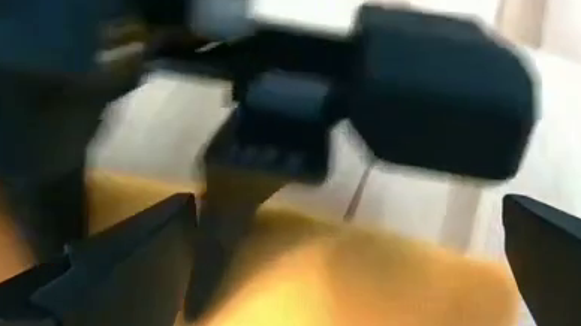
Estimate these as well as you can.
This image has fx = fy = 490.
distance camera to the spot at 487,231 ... 0.185m
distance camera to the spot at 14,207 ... 0.145m
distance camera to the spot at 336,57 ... 0.119m
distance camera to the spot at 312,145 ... 0.115m
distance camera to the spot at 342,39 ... 0.117m
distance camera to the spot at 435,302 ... 0.158m
